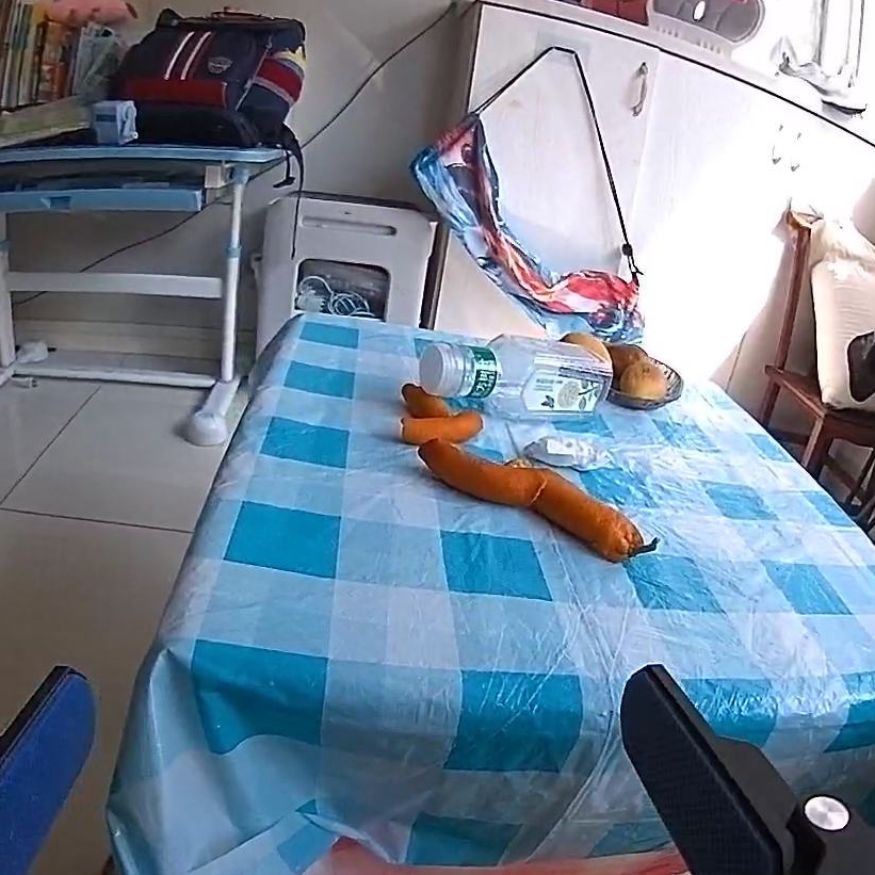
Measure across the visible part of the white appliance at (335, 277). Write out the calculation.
True size ≈ 36.0 cm
Opposite edges: (258, 266), (424, 291)
Size in pixels = √((424 - 258)² + (291 - 266)²) = 168 px
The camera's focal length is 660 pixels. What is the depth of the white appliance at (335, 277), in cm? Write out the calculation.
Depth = focal length · true size / size in pixels = 660 · 36.0 / 168 = 141.4 cm
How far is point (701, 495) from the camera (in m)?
0.442
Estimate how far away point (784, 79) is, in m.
1.048
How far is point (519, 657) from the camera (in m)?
0.276
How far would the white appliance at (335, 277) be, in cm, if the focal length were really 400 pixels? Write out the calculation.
Depth = focal length · true size / size in pixels = 400 · 36.0 / 168 = 85.7 cm
